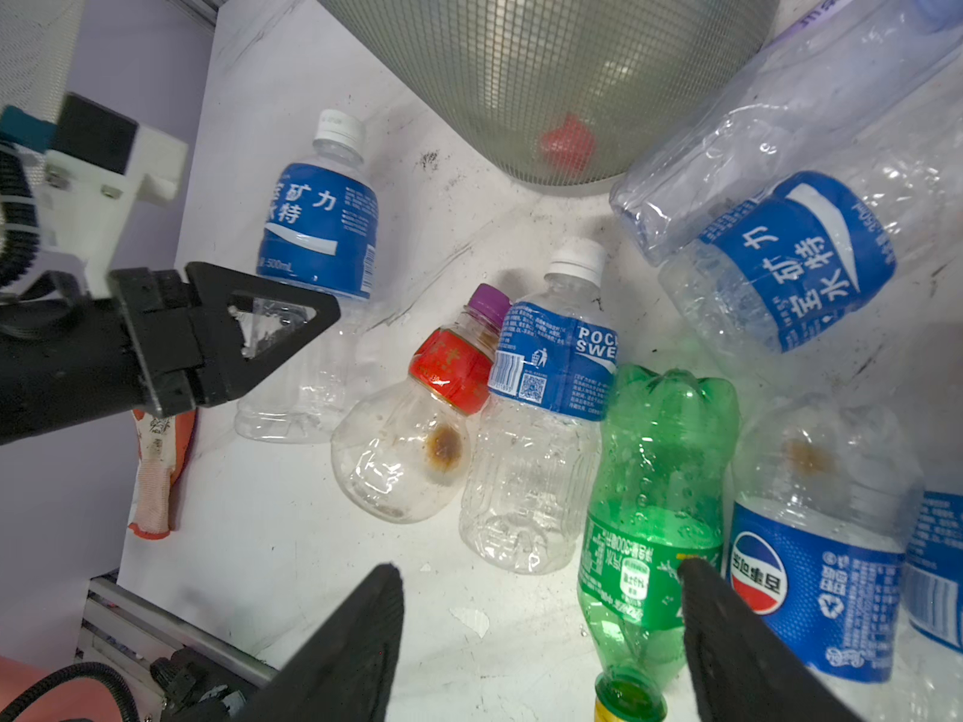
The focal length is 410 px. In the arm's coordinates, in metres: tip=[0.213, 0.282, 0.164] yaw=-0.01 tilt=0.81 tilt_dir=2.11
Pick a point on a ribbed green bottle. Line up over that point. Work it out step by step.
Ribbed green bottle: pixel (653, 488)
Spot straight below the gripper: (633, 514)
Gap right in the picture: about 0.009 m
Gap up in the picture: about 0.010 m
Picture right, in the arm's axes = (cos(yaw), sin(yaw)) = (cos(-0.01), sin(-0.01)) = (1.000, -0.010)
Picture up, in the arm's axes = (-sin(yaw), cos(yaw)) = (0.010, 1.000)
Move = gap right * picture right + gap up * picture up = 0.009 * (1.000, -0.010) + 0.010 * (0.010, 1.000) = (0.009, 0.010) m
New position = tip + move = (0.213, 0.282) + (0.009, 0.010) = (0.222, 0.292) m
Distance to move = sqrt(0.009^2 + 0.010^2) = 0.013 m
Lined up to begin with (within 0.02 m)? 0.013 < 0.02, so yes
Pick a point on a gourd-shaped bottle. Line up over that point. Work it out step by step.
Gourd-shaped bottle: pixel (403, 450)
Spot straight below the gripper: (633, 514)
Gap right in the picture: about -0.118 m
Gap up in the picture: about 0.024 m
Picture right, in the arm's axes = (cos(yaw), sin(yaw)) = (cos(-0.01), sin(-0.01)) = (1.000, -0.010)
Picture up, in the arm's axes = (-sin(yaw), cos(yaw)) = (0.010, 1.000)
Move = gap right * picture right + gap up * picture up = -0.118 * (1.000, -0.010) + 0.024 * (0.010, 1.000) = (-0.118, 0.025) m
New position = tip + move = (0.213, 0.282) + (-0.118, 0.025) = (0.095, 0.307) m
Distance to move = sqrt((-0.118)^2 + 0.025^2) = 0.121 m
Lined up to begin with (within 0.02 m)? 0.121 >= 0.02, so no
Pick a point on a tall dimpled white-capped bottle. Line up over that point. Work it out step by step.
Tall dimpled white-capped bottle: pixel (528, 450)
Spot straight below the gripper: (633, 514)
Gap right in the picture: about -0.049 m
Gap up in the picture: about 0.025 m
Picture right, in the arm's axes = (cos(yaw), sin(yaw)) = (cos(-0.01), sin(-0.01)) = (1.000, -0.010)
Picture up, in the arm's axes = (-sin(yaw), cos(yaw)) = (0.010, 1.000)
Move = gap right * picture right + gap up * picture up = -0.049 * (1.000, -0.010) + 0.025 * (0.010, 1.000) = (-0.049, 0.025) m
New position = tip + move = (0.213, 0.282) + (-0.049, 0.025) = (0.164, 0.307) m
Distance to move = sqrt((-0.049)^2 + 0.025^2) = 0.055 m
Lined up to begin with (within 0.02 m)? 0.055 >= 0.02, so no
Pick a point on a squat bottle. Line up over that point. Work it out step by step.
Squat bottle: pixel (815, 563)
Spot straight below the gripper: (633, 514)
Gap right in the picture: about 0.064 m
Gap up in the picture: about -0.011 m
Picture right, in the arm's axes = (cos(yaw), sin(yaw)) = (cos(-0.01), sin(-0.01)) = (1.000, -0.010)
Picture up, in the arm's axes = (-sin(yaw), cos(yaw)) = (0.010, 1.000)
Move = gap right * picture right + gap up * picture up = 0.064 * (1.000, -0.010) + (-0.011) * (0.010, 1.000) = (0.064, -0.012) m
New position = tip + move = (0.213, 0.282) + (0.064, -0.012) = (0.277, 0.270) m
Distance to move = sqrt(0.064^2 + (-0.012)^2) = 0.065 m
Lined up to begin with (within 0.02 m)? 0.065 >= 0.02, so no
